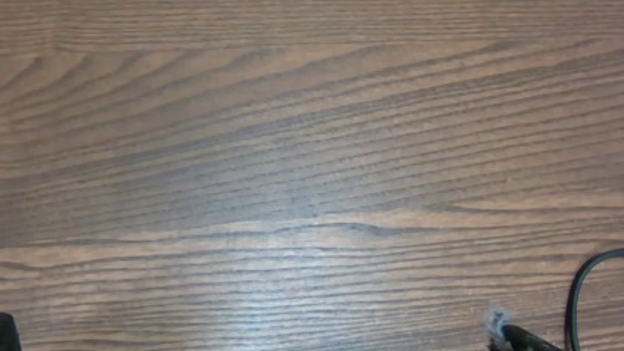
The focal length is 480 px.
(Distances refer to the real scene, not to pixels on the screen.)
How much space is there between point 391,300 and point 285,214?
7.9 centimetres

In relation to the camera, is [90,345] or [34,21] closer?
[90,345]

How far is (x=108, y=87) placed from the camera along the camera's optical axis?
28.9 centimetres

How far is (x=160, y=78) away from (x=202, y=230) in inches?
4.09

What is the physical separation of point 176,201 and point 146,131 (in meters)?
0.048

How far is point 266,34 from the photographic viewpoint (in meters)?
0.329

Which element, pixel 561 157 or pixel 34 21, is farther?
pixel 561 157

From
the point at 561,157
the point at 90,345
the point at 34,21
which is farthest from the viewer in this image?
the point at 561,157

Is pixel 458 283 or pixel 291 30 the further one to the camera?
pixel 291 30

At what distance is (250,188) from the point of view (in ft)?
0.943

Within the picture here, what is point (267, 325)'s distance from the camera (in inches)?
10.34

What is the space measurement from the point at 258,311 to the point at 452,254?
0.123 meters

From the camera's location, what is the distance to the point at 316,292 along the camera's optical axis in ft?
0.902

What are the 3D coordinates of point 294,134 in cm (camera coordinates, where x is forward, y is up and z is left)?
(30.7, 2.6, 1.2)

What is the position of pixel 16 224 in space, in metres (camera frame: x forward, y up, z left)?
(0.249, -0.028, 0.164)

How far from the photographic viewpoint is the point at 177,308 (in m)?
0.254

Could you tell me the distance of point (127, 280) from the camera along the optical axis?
0.253 metres

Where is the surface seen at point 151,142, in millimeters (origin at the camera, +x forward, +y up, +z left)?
(283, 20, 98)

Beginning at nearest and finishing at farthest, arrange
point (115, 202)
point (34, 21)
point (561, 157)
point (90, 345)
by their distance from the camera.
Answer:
point (90, 345) < point (115, 202) < point (34, 21) < point (561, 157)

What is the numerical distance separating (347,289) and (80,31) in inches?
9.26

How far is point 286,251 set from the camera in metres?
0.279

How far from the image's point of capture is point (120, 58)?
0.978 feet

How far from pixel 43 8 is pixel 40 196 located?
0.433 feet
